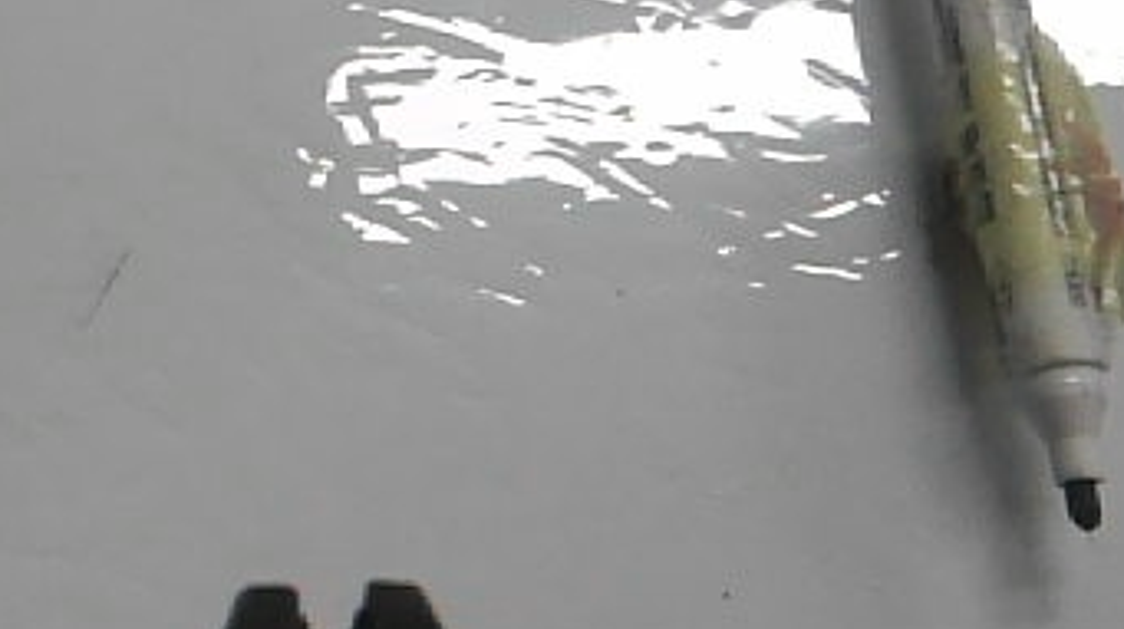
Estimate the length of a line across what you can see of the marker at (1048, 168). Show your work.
Real size ≈ 2.7 cm
Edges: (952, 201), (1105, 149)
Apparent size = √((1105 − 952)² + (201 − 149)²) = 162 px
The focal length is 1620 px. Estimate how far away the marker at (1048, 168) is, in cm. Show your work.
Distance from the camera = focal length × real size ÷ apparent size = 1620 × 2.7 ÷ 162 = 27.0 cm
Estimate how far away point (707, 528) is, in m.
0.28
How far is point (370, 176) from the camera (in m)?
0.31
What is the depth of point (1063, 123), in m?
0.26
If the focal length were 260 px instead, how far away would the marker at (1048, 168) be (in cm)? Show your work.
Distance from the camera = focal length × real size ÷ apparent size = 260 × 2.7 ÷ 162 = 4.3 cm
